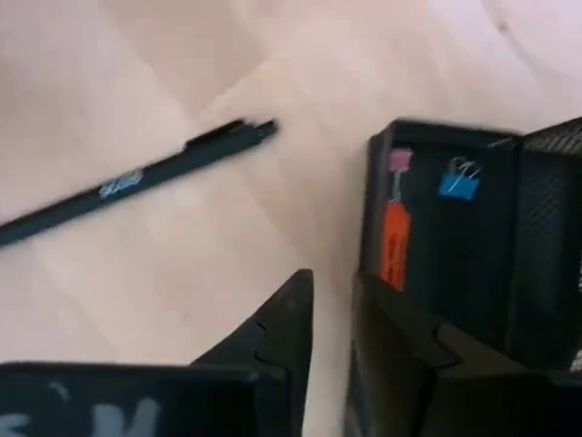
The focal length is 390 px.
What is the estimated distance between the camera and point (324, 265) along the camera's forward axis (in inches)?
7.23

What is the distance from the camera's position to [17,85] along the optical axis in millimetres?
180

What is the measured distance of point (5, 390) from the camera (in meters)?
0.036

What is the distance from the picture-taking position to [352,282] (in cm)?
18.4

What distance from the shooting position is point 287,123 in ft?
0.600

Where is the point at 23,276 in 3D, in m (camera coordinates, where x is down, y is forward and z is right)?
(0.027, 0.180, -0.123)

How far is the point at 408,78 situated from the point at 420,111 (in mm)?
16

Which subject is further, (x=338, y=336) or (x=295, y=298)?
(x=338, y=336)

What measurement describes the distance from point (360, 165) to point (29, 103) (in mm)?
155

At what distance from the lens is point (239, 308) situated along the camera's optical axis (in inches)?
7.19

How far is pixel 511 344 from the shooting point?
0.178 m

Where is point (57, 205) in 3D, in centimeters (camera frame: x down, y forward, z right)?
(-0.6, 17.4, -10.3)

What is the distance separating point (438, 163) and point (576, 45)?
90mm

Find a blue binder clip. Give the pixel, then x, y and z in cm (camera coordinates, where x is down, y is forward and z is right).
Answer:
[460,180], at (-1.8, 18.1, 7.9)

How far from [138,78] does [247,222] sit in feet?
0.273

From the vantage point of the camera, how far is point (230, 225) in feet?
0.598

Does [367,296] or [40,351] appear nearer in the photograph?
[367,296]
